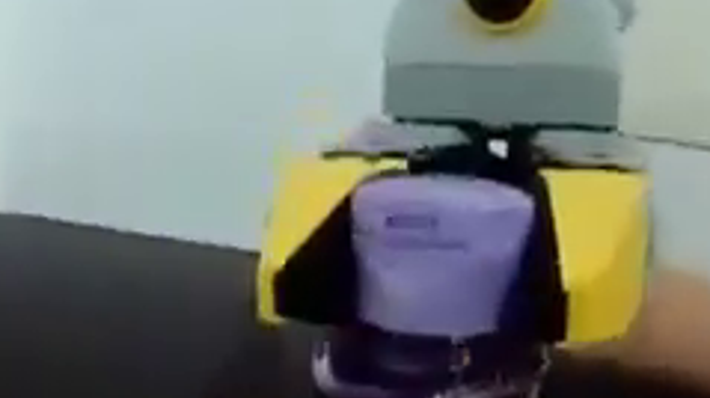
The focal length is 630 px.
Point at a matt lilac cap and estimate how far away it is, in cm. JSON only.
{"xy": [435, 236], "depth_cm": 8.0}
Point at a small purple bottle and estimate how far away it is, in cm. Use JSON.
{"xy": [423, 390], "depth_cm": 7.8}
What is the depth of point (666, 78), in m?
0.534
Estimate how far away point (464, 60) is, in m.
0.188
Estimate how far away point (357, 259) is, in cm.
8.4
